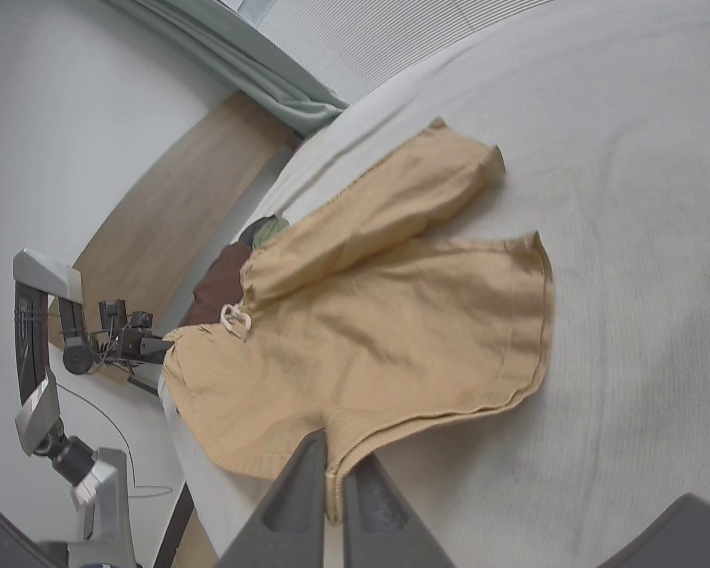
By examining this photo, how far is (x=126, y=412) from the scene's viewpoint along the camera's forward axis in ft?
2.380

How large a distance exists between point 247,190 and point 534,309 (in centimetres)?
124.8

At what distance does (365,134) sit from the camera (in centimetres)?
58.6

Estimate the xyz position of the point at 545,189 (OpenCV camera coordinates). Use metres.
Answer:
(0.162, -0.081, 0.186)

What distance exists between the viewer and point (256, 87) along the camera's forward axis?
1022 mm

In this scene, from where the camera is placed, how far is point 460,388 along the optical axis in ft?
0.446

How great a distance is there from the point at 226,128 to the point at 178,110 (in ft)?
0.841

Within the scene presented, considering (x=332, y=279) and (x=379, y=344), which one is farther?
(x=332, y=279)

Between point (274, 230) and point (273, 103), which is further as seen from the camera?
point (273, 103)

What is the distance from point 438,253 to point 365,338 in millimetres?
92

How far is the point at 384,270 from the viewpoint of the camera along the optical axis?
243 millimetres

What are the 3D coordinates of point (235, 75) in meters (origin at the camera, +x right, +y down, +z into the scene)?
(-0.551, -1.028, 0.970)

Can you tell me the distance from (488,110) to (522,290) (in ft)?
1.028

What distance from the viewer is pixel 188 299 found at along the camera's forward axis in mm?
903

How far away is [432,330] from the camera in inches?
6.87

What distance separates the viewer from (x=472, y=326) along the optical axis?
0.158 metres

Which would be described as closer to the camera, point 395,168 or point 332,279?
point 332,279

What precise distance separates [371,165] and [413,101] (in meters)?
0.244

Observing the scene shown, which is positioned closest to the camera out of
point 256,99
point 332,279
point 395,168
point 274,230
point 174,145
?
point 332,279

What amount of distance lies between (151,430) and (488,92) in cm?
147.7

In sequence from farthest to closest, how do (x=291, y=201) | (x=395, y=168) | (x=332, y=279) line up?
(x=291, y=201) → (x=395, y=168) → (x=332, y=279)

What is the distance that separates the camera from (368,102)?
2.824 ft

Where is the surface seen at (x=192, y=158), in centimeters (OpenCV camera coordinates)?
(-70.6, -56.8, 94.3)
